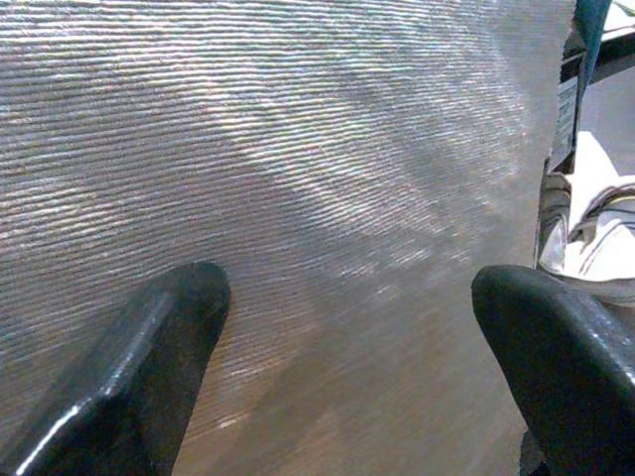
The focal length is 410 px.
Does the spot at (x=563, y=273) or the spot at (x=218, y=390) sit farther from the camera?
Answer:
Looks like the spot at (x=563, y=273).
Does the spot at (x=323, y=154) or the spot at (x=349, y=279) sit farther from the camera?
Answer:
Looks like the spot at (x=349, y=279).
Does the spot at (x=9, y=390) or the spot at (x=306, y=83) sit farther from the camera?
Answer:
Looks like the spot at (x=306, y=83).
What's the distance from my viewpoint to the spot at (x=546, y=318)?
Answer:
About 2.9 inches from the camera.
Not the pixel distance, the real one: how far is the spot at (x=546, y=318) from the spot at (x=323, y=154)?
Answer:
That's roughly 2.8 inches.
